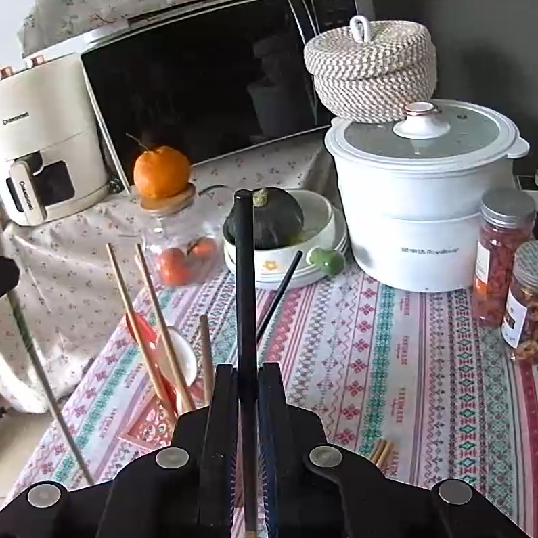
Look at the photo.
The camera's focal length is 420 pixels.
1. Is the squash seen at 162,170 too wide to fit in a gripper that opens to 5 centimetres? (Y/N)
Y
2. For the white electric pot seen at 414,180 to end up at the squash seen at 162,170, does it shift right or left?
left
